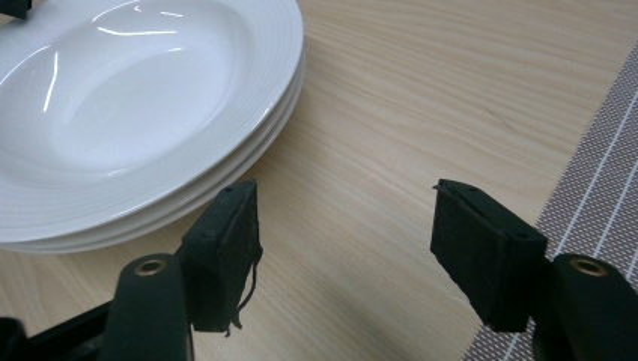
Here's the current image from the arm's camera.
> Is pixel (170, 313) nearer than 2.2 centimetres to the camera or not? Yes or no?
No
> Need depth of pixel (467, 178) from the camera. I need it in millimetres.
173 millimetres
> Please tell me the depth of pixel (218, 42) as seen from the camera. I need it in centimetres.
22.9 centimetres
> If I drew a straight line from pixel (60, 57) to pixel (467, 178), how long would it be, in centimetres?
27.5 centimetres
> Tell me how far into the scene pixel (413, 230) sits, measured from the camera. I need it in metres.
0.162 metres
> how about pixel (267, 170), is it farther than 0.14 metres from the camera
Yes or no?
Yes
